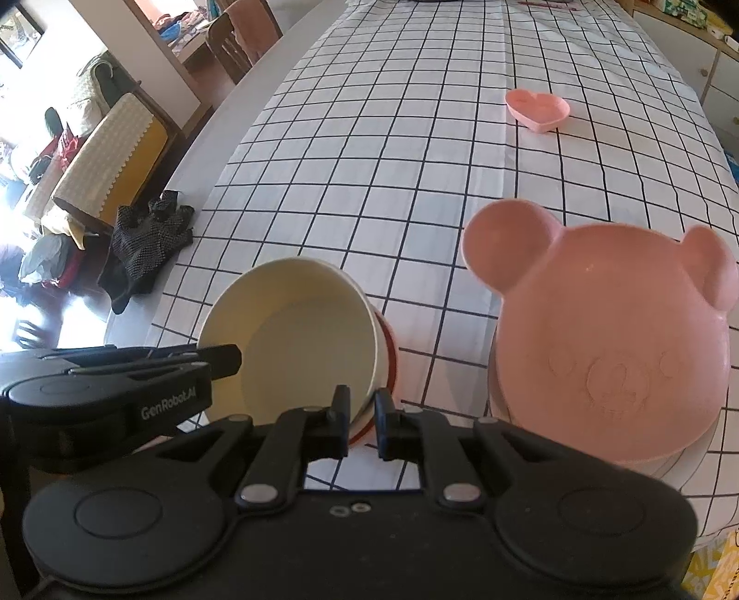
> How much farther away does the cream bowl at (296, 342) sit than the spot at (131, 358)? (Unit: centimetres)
4.3 centimetres.
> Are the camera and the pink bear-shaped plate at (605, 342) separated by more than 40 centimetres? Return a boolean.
False
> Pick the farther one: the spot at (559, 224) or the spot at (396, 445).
The spot at (559, 224).
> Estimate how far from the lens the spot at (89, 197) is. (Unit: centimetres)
126.9 centimetres.
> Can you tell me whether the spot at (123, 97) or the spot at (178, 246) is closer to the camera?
The spot at (178, 246).
